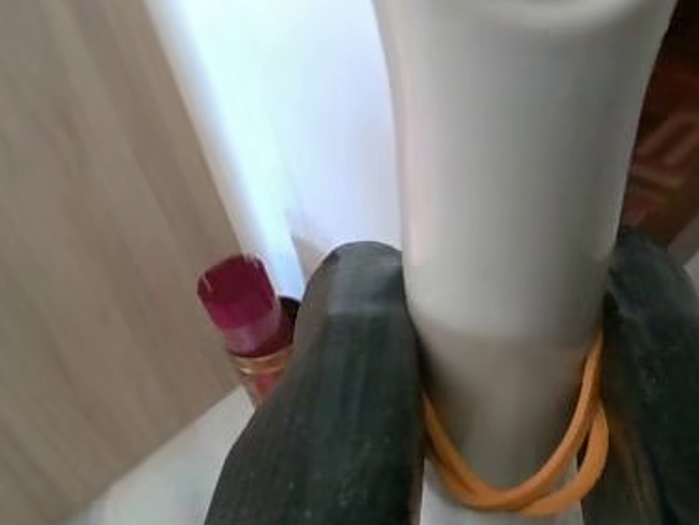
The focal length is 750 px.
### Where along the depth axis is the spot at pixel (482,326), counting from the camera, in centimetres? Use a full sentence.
The spot at pixel (482,326) is at a depth of 7.1 cm.

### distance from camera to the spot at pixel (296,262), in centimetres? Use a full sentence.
The spot at pixel (296,262) sits 95.4 cm from the camera.

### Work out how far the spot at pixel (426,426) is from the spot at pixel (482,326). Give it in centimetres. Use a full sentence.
The estimated distance from the spot at pixel (482,326) to the spot at pixel (426,426) is 1.3 cm.

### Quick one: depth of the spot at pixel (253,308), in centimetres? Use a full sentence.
The depth at the spot at pixel (253,308) is 86.2 cm.

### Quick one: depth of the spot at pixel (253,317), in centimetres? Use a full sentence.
The spot at pixel (253,317) appears at a camera distance of 86.4 cm.

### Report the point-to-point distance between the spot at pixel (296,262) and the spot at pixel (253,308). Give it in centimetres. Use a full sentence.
distance from the spot at pixel (296,262) to the spot at pixel (253,308) is roughly 11.2 cm

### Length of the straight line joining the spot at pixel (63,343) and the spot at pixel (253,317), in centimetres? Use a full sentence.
As the crow flies, the spot at pixel (63,343) to the spot at pixel (253,317) is 25.3 cm.

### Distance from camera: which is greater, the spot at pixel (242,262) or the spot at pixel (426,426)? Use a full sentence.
Comparing the spot at pixel (426,426) and the spot at pixel (242,262), the more distant object is the spot at pixel (242,262).

